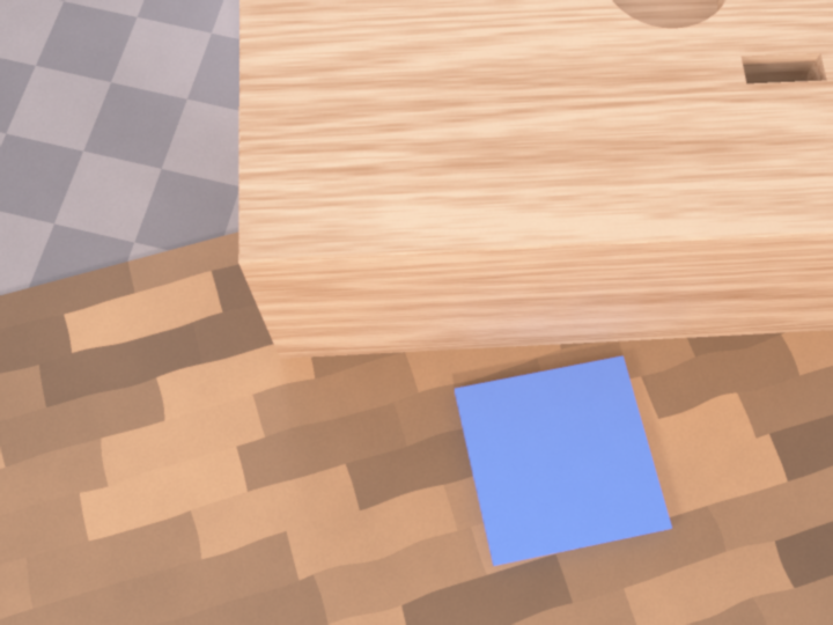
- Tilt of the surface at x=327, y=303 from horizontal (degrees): 90 degrees
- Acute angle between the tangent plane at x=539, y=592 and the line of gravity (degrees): 90 degrees
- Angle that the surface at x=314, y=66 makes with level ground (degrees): 0 degrees
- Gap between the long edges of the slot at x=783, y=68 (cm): 0.8 cm
